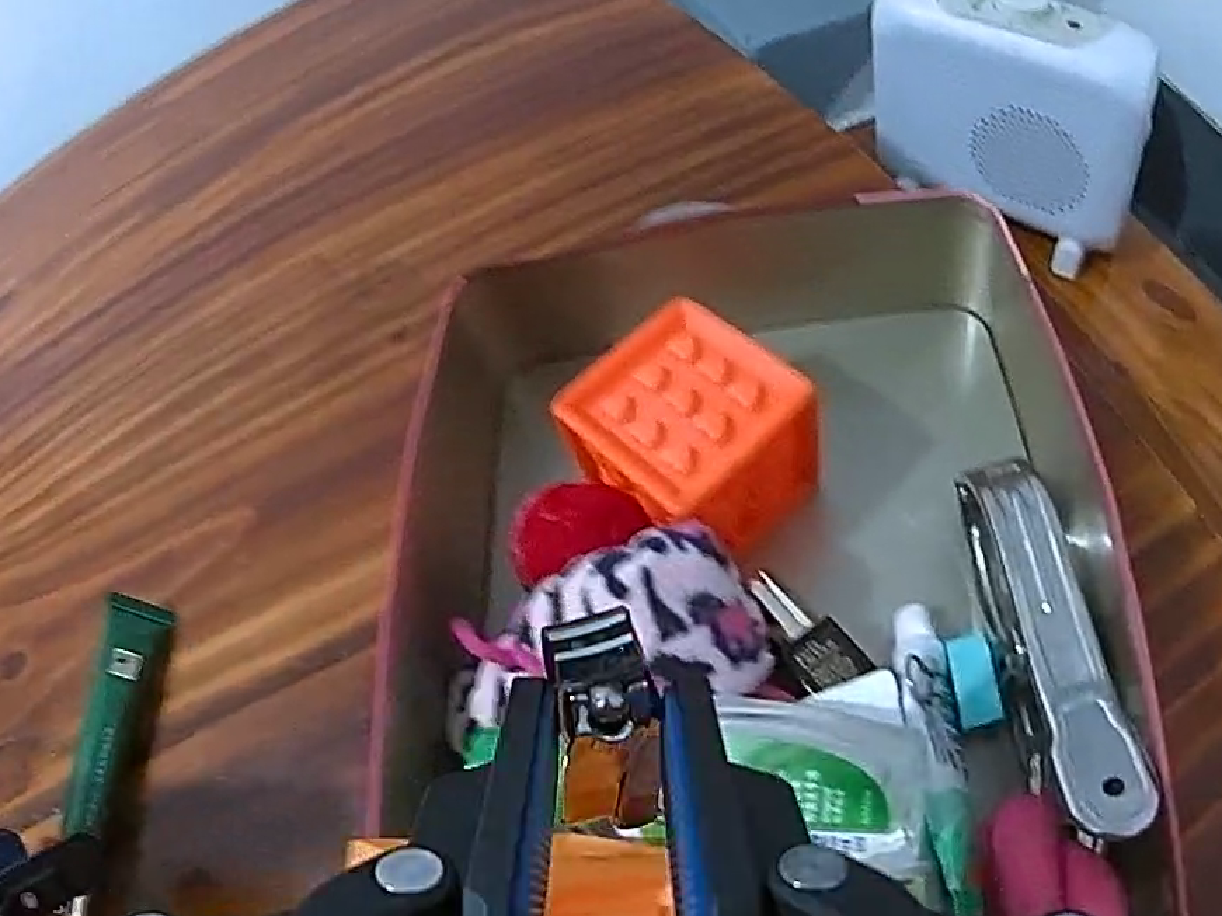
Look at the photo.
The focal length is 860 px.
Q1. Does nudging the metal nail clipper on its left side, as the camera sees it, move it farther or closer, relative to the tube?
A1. Farther.

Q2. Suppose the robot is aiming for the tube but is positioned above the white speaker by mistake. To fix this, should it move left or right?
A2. Left.

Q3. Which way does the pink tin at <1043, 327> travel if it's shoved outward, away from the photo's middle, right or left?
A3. Right.

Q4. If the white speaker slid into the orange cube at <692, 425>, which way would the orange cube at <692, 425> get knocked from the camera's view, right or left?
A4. Left.

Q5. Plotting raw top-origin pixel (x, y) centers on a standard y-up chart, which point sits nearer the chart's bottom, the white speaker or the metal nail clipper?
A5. The white speaker.

